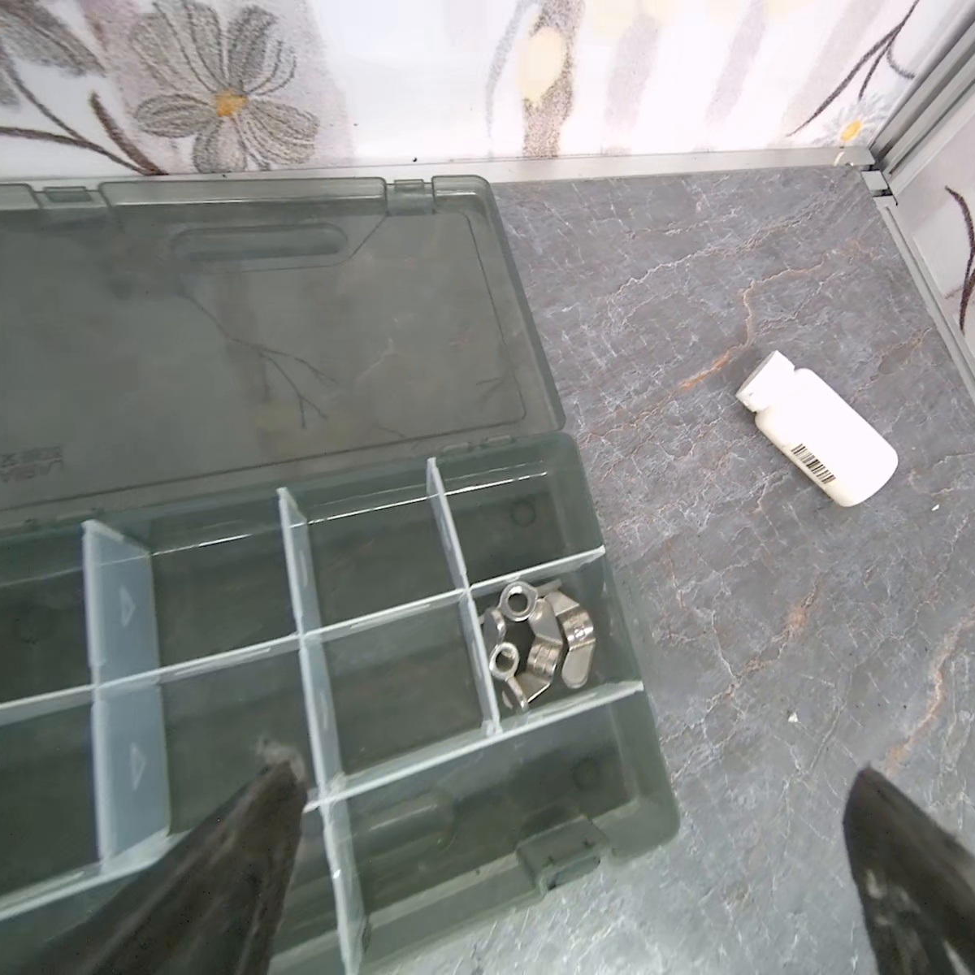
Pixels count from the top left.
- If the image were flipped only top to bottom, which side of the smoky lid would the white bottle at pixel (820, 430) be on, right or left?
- Right.
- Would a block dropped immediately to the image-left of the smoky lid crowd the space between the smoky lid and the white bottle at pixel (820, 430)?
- No.
